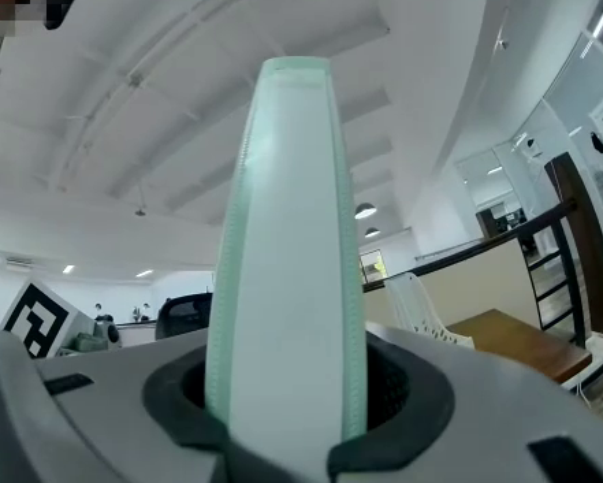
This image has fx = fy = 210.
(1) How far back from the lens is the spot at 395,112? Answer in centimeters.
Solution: 298.9 cm
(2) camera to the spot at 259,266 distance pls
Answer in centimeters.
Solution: 7.5 cm
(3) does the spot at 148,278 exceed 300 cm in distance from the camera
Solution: Yes
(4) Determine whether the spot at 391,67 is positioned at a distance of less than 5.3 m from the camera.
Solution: Yes
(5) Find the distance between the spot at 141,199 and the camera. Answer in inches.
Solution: 135.4 in
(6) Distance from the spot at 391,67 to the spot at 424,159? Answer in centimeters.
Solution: 145.7 cm
